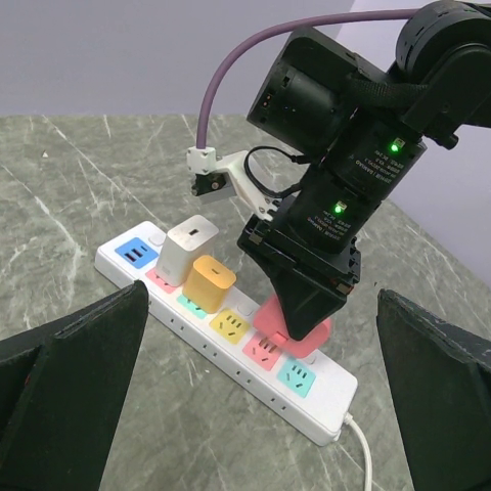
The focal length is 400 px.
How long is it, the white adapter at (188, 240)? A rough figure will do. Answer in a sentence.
Tip to tip, the white adapter at (188, 240) measures about 7 cm.

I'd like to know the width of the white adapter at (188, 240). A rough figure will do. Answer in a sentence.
A gripper closing on the white adapter at (188, 240) needs an opening of about 4 cm.

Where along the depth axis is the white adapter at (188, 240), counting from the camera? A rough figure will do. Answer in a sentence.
From the viewpoint of this photo, the white adapter at (188, 240) is 39 cm away.

